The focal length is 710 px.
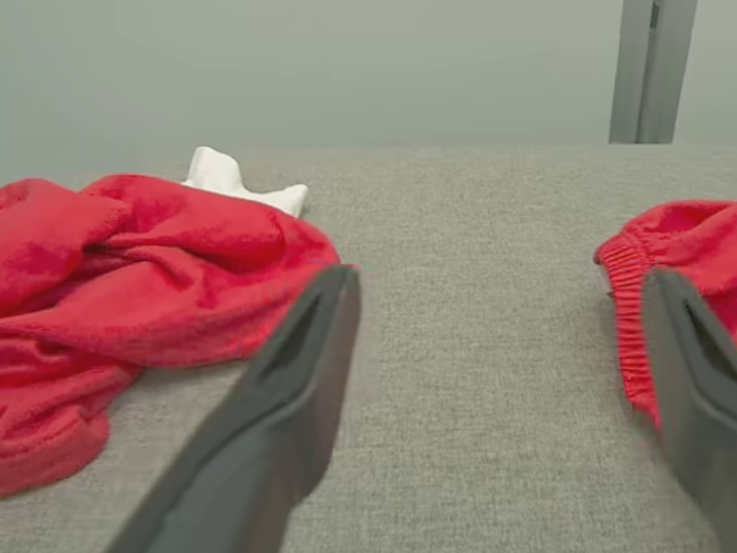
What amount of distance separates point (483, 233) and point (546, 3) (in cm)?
44.1

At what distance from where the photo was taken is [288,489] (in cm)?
8.2

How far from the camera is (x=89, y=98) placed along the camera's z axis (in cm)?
81.4

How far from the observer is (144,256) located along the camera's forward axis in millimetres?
328

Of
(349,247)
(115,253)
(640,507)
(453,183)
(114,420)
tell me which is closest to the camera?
(640,507)

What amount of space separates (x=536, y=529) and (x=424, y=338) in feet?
0.332

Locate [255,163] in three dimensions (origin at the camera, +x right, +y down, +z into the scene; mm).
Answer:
(-75, -78, 490)

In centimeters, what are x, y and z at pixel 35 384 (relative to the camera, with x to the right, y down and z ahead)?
(-12.6, 4.1, 28.9)

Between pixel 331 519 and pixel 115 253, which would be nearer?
pixel 331 519

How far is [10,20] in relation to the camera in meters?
0.774

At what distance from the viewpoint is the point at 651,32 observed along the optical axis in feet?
2.342

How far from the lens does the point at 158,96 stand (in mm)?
806

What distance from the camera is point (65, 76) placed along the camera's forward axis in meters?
0.804

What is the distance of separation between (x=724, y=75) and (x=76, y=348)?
2.336 feet

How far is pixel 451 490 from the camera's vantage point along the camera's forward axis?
0.243 m

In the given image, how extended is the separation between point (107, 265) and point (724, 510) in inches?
12.12

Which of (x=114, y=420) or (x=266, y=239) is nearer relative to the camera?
(x=114, y=420)

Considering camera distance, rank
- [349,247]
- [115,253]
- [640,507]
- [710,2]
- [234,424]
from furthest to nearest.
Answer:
1. [710,2]
2. [349,247]
3. [115,253]
4. [640,507]
5. [234,424]

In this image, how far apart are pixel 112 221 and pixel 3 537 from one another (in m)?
0.141

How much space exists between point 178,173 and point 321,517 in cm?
31.1

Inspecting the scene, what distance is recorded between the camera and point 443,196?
16.41 inches

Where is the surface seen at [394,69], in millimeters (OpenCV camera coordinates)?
(30, -226, 760)

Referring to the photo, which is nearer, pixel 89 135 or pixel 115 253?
pixel 115 253
